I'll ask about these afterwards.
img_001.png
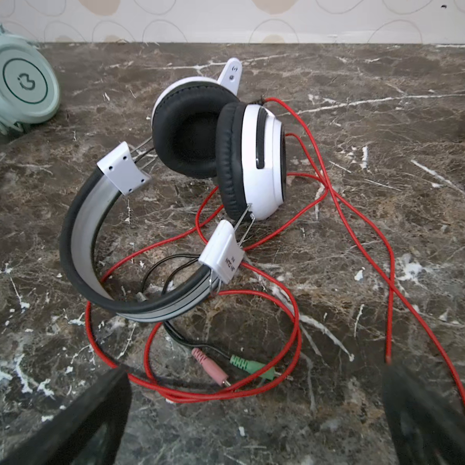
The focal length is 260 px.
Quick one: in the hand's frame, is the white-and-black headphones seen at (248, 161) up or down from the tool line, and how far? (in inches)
Jog 1.6 inches up.
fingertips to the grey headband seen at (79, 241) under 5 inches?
No.
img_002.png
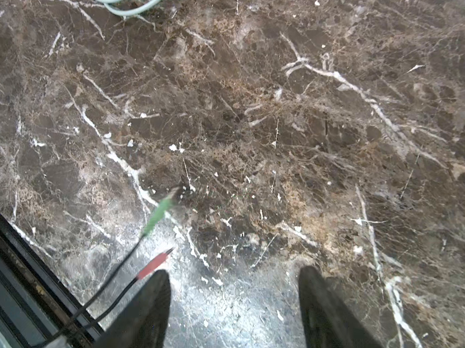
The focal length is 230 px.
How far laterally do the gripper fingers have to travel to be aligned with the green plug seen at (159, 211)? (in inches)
Roughly 3.6 inches left.
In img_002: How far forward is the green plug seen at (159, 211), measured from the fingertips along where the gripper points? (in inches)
Around 6.3 inches to go.
